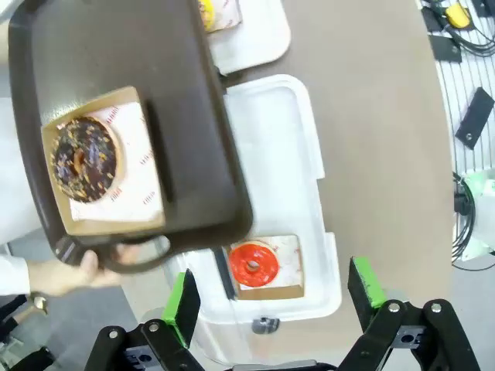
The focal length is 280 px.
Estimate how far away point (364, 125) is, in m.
0.456
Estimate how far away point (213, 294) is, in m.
0.528
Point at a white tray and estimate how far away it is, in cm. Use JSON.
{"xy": [258, 42], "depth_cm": 42.0}
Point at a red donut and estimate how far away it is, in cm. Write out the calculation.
Location: (253, 262)
Endpoints: (232, 271), (276, 256)
Size in pixels = √((276 − 232)² + (271 − 256)²) = 46 px
Real size ≈ 8.4 cm
Depth = focal length × real size ÷ size in pixels = 280 × 8.4 ÷ 46 = 51.1 cm
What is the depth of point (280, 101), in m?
0.448
